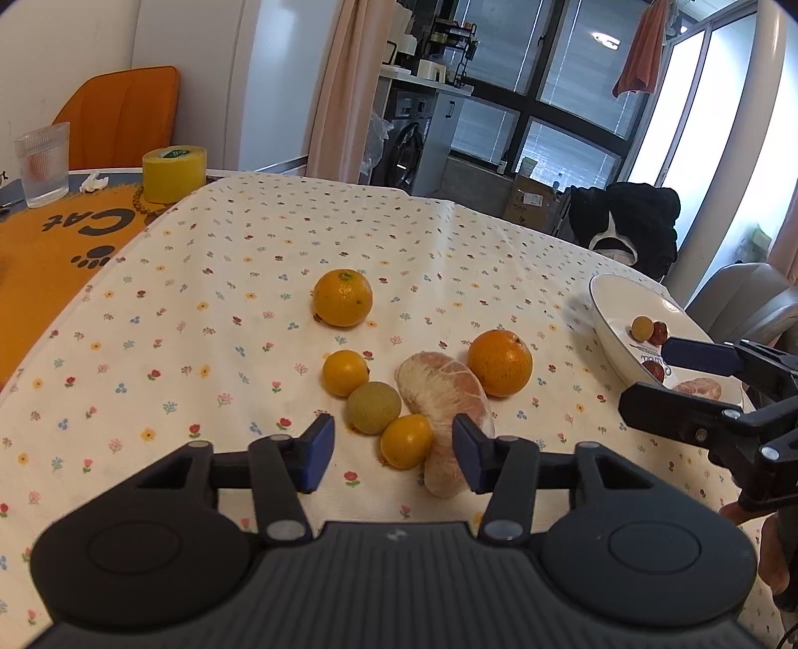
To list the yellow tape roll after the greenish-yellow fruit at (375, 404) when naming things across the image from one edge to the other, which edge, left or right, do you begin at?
Right
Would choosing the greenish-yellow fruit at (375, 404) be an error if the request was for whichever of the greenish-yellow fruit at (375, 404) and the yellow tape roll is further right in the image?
No
